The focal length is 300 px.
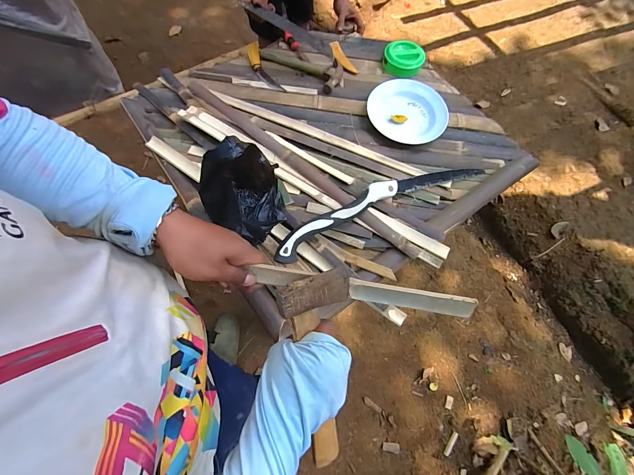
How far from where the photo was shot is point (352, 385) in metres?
1.21

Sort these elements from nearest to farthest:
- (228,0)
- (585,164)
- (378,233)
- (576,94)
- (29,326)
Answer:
(29,326) → (378,233) → (585,164) → (576,94) → (228,0)

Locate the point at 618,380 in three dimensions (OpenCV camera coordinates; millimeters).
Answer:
(1508, 715, 1516)

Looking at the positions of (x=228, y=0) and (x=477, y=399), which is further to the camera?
(x=228, y=0)

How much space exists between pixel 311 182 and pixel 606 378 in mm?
1905

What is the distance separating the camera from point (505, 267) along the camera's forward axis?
1710mm

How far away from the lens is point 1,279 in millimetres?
171

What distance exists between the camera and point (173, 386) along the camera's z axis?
28.9 centimetres

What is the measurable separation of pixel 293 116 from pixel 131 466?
0.82m

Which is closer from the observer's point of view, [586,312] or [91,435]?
[91,435]

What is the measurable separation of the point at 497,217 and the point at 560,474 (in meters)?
1.15

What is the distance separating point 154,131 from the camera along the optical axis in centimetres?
79.1

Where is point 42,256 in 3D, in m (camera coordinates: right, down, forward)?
(-0.187, 0.013, 0.206)

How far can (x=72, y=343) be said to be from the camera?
0.19m

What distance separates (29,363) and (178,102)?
32.76 inches

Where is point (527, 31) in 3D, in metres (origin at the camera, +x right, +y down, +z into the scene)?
(1.447, -1.420, 2.084)

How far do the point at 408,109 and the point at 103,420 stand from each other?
3.031ft

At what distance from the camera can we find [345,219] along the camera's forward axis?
0.66 m

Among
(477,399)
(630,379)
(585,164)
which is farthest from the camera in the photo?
(585,164)

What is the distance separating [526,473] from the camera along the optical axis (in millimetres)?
1199

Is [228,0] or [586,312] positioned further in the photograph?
[228,0]

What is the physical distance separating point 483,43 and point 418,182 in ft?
6.33

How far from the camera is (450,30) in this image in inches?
81.41
